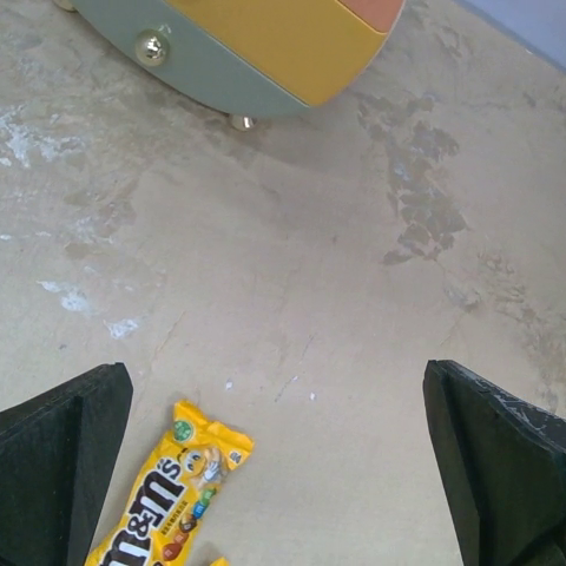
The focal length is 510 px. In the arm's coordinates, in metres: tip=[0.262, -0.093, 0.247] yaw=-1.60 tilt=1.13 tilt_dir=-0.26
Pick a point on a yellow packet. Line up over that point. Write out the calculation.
Yellow packet: pixel (202, 451)
Where the gripper would land: (141, 395)
Gap right in the image ~ 0.039 m
Gap up in the image ~ -0.036 m
Image right, in the arm's axes = (cos(yaw), sin(yaw)) = (cos(-1.60), sin(-1.60)) = (-0.029, -1.000)
Image up, in the arm's axes = (-sin(yaw), cos(yaw)) = (1.000, -0.029)
Move = gap right * image right + gap up * image up = 0.039 * (-0.029, -1.000) + (-0.036) * (1.000, -0.029) = (-0.037, -0.038) m
New position = tip + move = (0.262, -0.093) + (-0.037, -0.038) = (0.225, -0.131) m
Distance to move = sqrt((-0.037)**2 + (-0.038)**2) = 0.053 m
Lined up before the move (within 0.02 m)? 0.053 >= 0.02, so no
